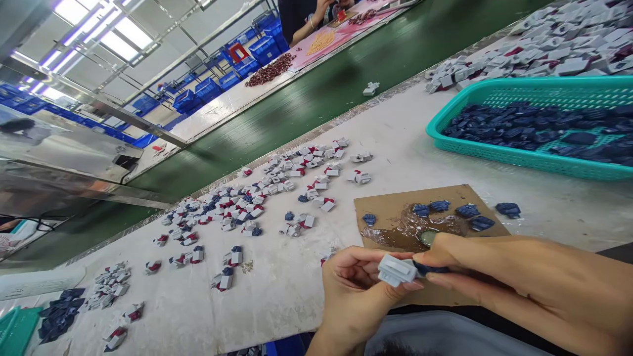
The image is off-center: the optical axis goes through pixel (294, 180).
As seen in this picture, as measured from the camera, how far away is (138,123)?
625 mm

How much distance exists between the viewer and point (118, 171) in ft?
2.954

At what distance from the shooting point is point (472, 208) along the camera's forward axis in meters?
0.201

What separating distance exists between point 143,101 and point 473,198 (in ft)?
25.910

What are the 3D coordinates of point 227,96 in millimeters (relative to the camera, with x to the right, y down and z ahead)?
(-383, -634, 891)

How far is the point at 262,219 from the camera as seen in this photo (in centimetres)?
34.0

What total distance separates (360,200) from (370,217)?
0.044m

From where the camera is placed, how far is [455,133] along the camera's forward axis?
0.249 m

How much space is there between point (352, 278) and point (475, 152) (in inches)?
11.10

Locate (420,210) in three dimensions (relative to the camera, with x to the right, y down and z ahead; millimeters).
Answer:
(177, 57, 220)

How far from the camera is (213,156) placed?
2.325ft

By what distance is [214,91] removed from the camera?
2.836 metres

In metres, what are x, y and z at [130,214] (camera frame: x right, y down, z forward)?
(-0.656, 0.180, 0.623)

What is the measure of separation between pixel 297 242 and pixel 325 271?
0.125m

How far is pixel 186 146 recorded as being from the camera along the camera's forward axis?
761 millimetres

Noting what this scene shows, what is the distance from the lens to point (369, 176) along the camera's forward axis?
0.891 ft

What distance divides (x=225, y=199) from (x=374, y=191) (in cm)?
33.0

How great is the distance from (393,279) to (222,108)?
3.303ft
